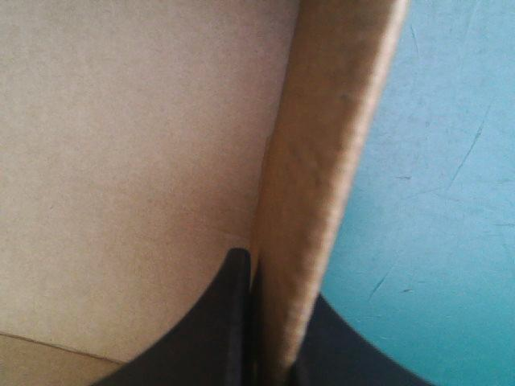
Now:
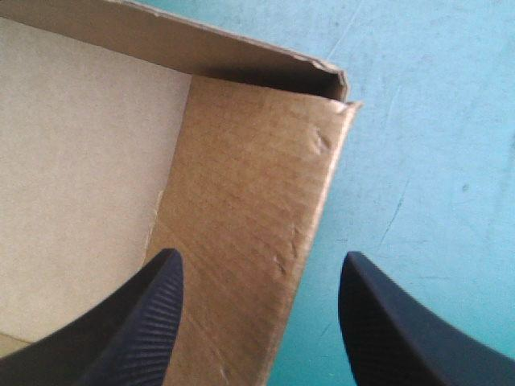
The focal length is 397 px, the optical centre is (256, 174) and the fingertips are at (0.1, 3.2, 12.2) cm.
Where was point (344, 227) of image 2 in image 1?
[407, 163]
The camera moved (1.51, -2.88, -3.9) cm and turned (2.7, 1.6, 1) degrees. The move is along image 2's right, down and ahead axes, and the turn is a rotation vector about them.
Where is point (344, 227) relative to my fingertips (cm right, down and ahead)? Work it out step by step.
In image 1: (407, 163)
Lens distortion: small
Corrected for the turn = (407, 163) rotated by (-2.7, -1.6, -1) degrees = (394, 179)
Parallax in x = 394 - 344 = 50 px
Pixels from centre = 394 - 256 = 138 px
Depth = (focal length * move right - pixels from centre * move ahead) / parallax = (397 * 1.51 - 138 * (-3.9)) / 50 = (599.47 - (-538.2)) / 50 = 1137.67 / 50 = 22.8 cm
Right of the camera = (x - centre x) * depth / focal length = (344 - 256) * 22.8 / 397 = 5.1 cm
Down from the camera = (y - centre y) * depth / focal length = (227 - 174) * 22.8 / 397 = 3.0 cm
From the fingertips = (right, down, depth) - fingertips = (5.1, 3.0, 22.8) - (0.1, 3.2, 12.2) = (5.0, -0.2, 10.6) cm
Is that point where the fingertips would close? no
